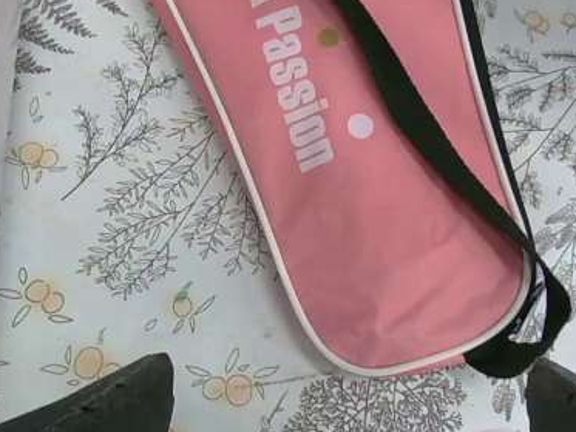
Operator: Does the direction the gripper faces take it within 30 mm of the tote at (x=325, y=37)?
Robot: Yes
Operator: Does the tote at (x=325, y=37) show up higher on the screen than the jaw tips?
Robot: Yes.
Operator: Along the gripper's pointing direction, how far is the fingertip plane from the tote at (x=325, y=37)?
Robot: To be level with the tote at (x=325, y=37), the gripper must still advance 15.2 cm.
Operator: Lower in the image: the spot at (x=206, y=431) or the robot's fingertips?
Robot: In the image, the spot at (x=206, y=431) appears lower than the robot's fingertips.
